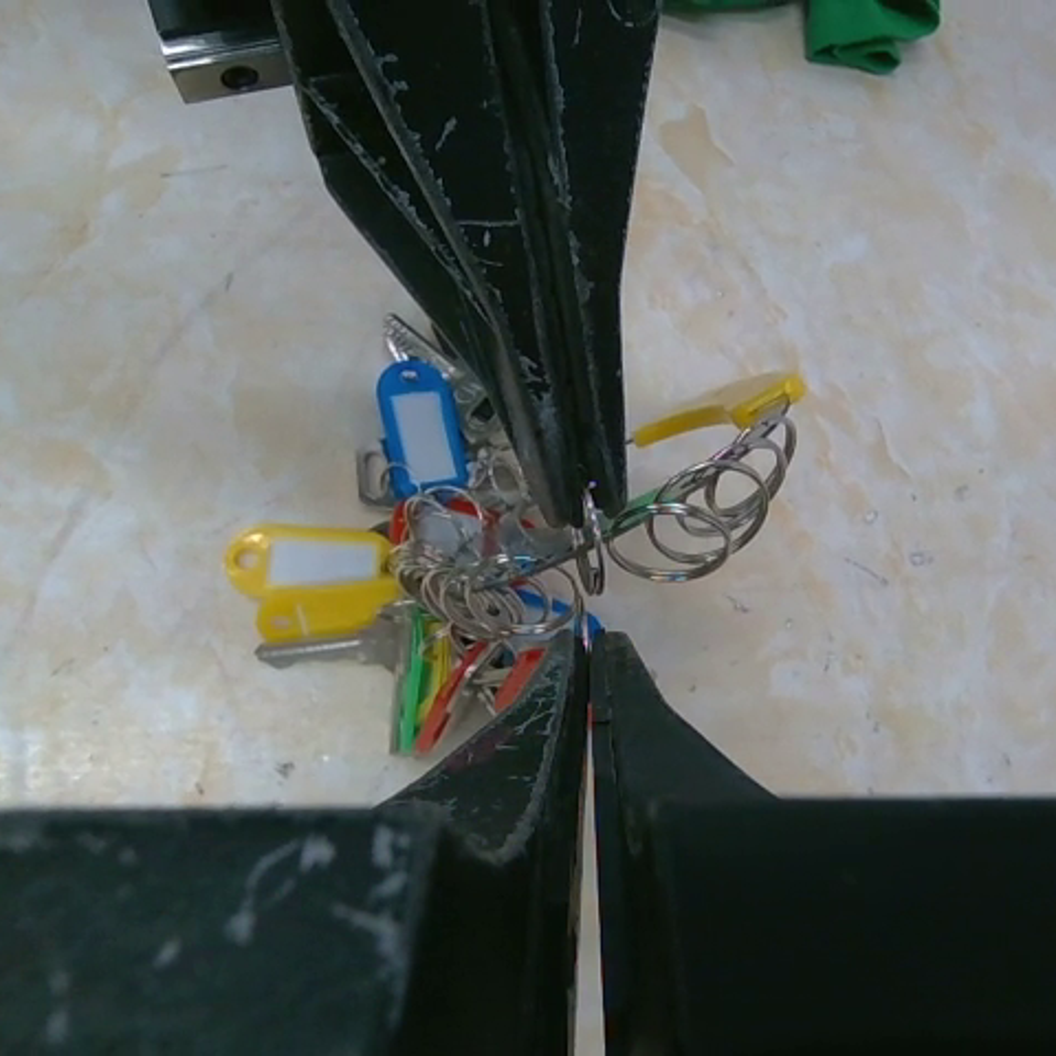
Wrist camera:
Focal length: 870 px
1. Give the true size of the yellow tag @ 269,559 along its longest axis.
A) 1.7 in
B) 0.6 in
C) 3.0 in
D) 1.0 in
A) 1.7 in
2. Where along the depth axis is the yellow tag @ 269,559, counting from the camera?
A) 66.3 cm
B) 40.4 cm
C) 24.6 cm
C) 24.6 cm
